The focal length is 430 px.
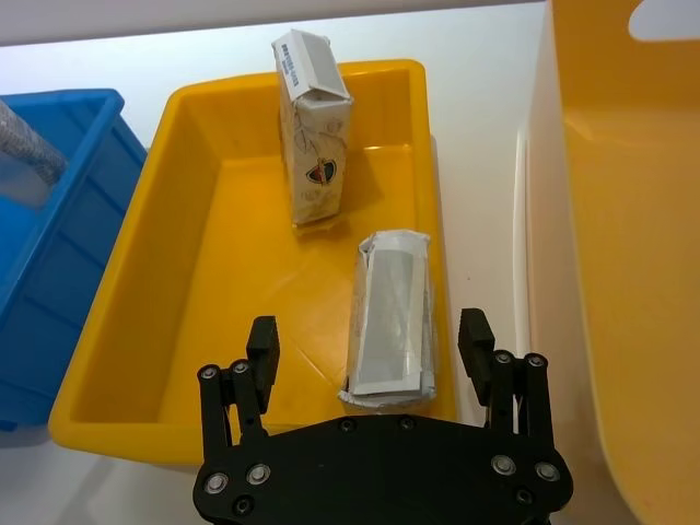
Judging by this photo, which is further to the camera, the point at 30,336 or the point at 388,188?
the point at 388,188

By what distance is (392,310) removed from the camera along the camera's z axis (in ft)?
0.50

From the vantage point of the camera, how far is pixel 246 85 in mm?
294

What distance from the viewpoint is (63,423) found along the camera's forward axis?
189 millimetres

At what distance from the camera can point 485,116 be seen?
0.34 m

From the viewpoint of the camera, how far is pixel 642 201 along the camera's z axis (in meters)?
0.28

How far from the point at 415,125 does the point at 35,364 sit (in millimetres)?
265

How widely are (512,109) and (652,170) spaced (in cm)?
11.0

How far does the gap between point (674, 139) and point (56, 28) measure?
24.39 inches

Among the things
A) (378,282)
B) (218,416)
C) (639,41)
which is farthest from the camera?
(639,41)

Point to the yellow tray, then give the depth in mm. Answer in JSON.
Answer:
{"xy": [252, 273], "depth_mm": 293}

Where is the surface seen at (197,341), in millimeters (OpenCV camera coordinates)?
(-98, 51, 274)

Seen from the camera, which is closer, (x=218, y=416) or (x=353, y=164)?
(x=218, y=416)

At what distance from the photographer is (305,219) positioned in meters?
0.29

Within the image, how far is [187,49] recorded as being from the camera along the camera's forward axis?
439mm

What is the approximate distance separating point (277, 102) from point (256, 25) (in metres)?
0.20

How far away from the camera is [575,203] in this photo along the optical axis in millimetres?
288

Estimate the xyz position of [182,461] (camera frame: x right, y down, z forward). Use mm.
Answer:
(-70, 82, 175)
